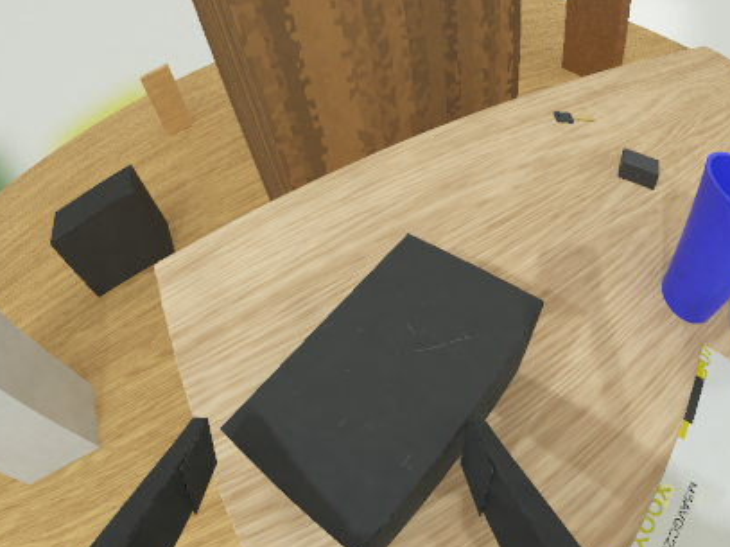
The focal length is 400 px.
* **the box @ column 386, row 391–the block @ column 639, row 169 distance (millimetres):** 312
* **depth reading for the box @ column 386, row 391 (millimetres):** 150
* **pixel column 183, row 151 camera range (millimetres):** 2370
